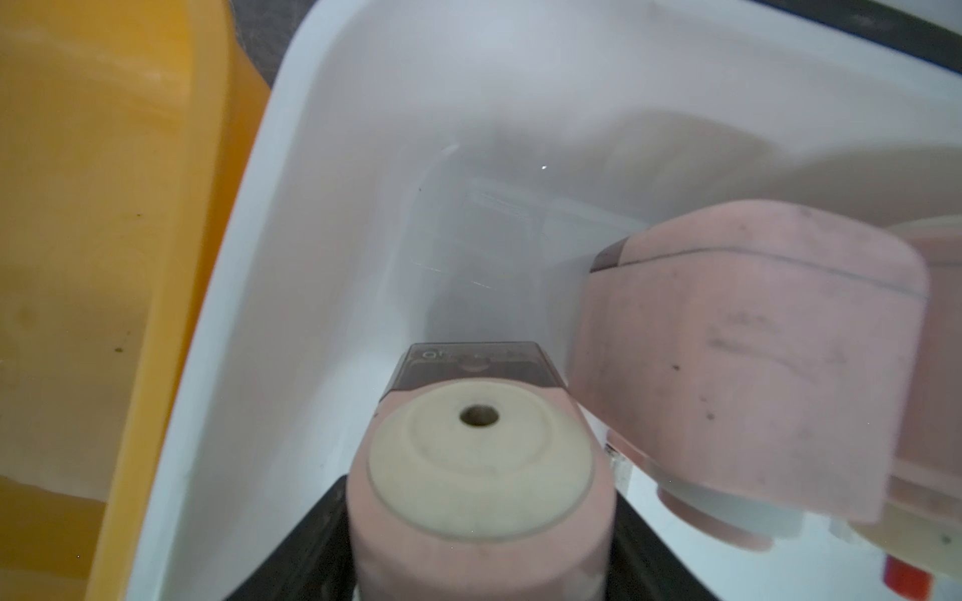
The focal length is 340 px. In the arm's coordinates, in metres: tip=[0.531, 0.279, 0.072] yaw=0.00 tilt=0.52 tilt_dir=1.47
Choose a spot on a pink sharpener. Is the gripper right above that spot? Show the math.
Pink sharpener: pixel (479, 469)
Where the gripper would land: (466, 431)
Offset right in the picture ≈ -0.001 m
Offset up in the picture ≈ 0.018 m (measured in the arm's xy plane; from this camera angle, the point appears below the landing spot)
Picture right, in the arm's axes = (cos(yaw), sin(yaw)) = (cos(0.00), sin(0.00)) = (1.000, 0.000)
Picture up, in the arm's axes = (-sin(yaw), cos(yaw)) = (0.000, 1.000)
Move = offset right × picture right + offset up × picture up = -0.001 × (1.000, 0.000) + 0.018 × (0.000, 1.000) = (-0.001, 0.018) m
Target = tip + move = (0.531, 0.279) + (-0.001, 0.018) = (0.530, 0.297) m
Length of the move = √((-0.001)² + 0.018²) = 0.018 m
Lined up (within 0.02 m)? 0.018 < 0.02, so yes
